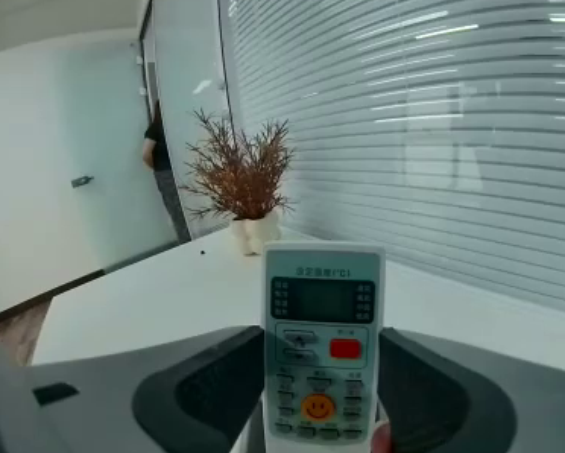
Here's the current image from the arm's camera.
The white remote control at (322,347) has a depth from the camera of 91 millimetres.
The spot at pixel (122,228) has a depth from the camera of 2191 millimetres.
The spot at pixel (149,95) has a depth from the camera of 2026 millimetres.
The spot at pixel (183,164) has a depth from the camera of 1322 millimetres.
